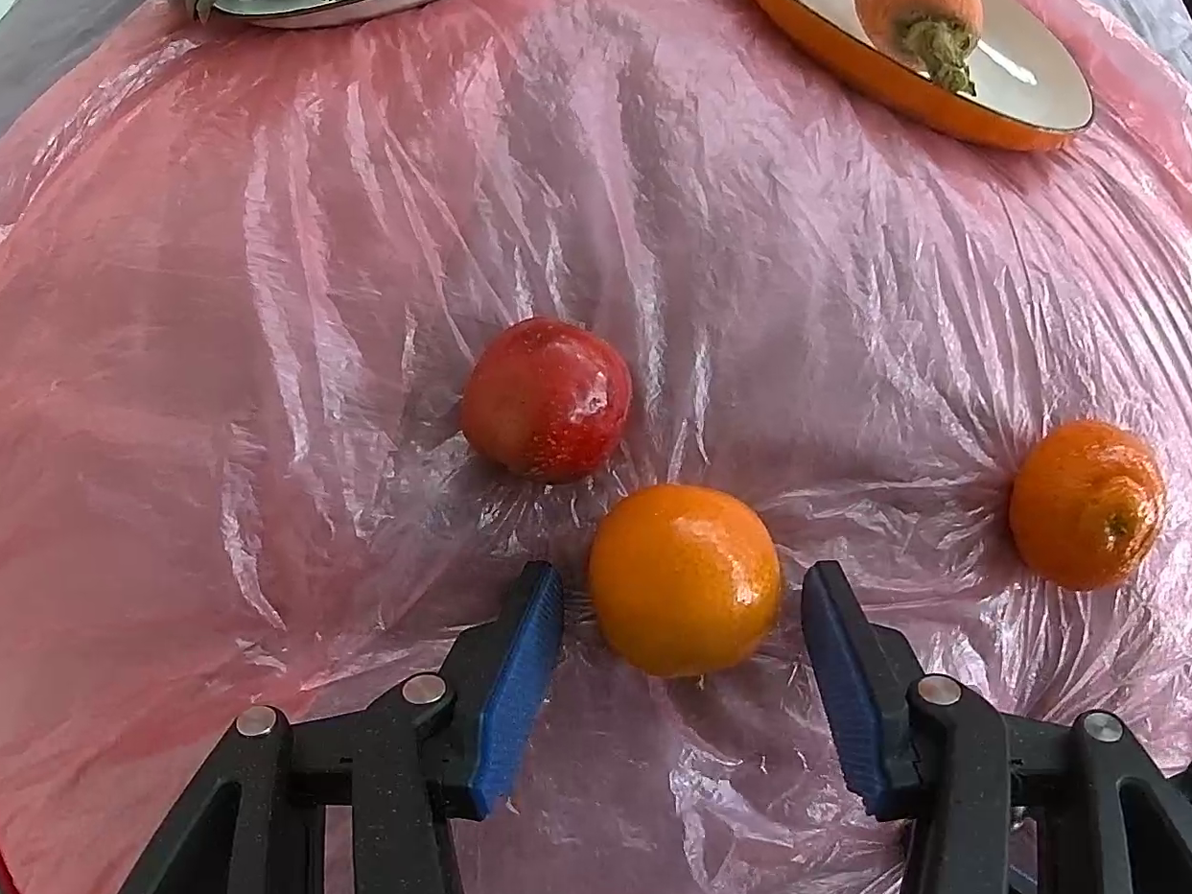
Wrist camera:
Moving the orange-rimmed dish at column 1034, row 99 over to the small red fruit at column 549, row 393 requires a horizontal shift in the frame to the left.
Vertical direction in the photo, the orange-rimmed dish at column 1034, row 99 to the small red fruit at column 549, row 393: down.
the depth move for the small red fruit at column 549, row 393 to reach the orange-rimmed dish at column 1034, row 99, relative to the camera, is farther
